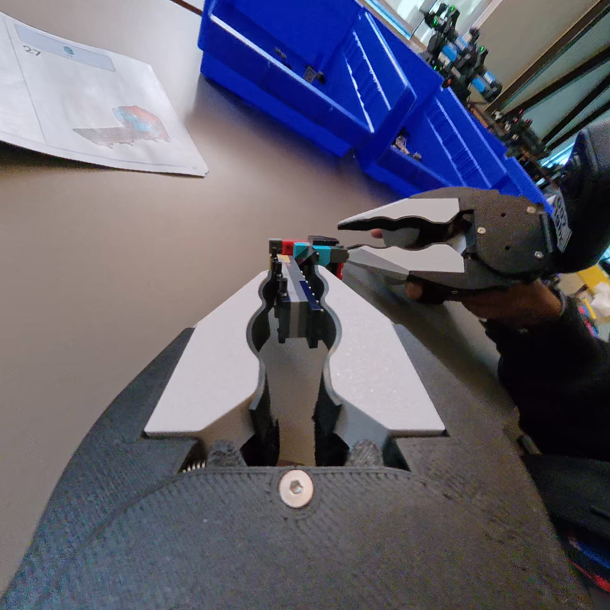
the spot at pixel (367, 95) depth from viewpoint:
35.6 cm
the spot at pixel (605, 206) depth (from camera):
15.8 cm
real distance the spot at pixel (57, 203) to the spot at pixel (605, 206):
29.8 cm
the spot at pixel (465, 509) camera range:
5.0 cm
